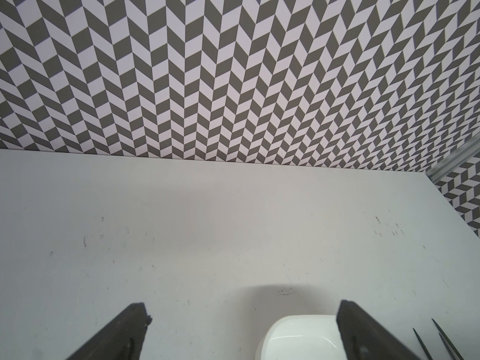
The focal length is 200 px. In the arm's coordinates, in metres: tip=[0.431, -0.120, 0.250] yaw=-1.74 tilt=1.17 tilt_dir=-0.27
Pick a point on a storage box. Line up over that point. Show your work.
Storage box: at (298, 339)
Spot straight below the gripper: (187, 344)
Error right in the image ≈ 0.168 m
Error up in the image ≈ 0.006 m
Image right, in the arm's axes = (cos(yaw), sin(yaw)) = (cos(-1.74), sin(-1.74)) = (-0.168, -0.986)
Image up, in the arm's axes = (-sin(yaw), cos(yaw)) = (0.986, -0.168)
Move = error right × image right + error up × image up = 0.168 × (-0.168, -0.986) + 0.006 × (0.986, -0.168) = (-0.022, -0.167) m
New position = tip + move = (0.431, -0.120) + (-0.022, -0.167) = (0.409, -0.287) m
Distance to move = √((-0.022)² + (-0.167)²) = 0.168 m
Lined up to begin with (within 0.02 m)? 0.168 ≥ 0.02, so no
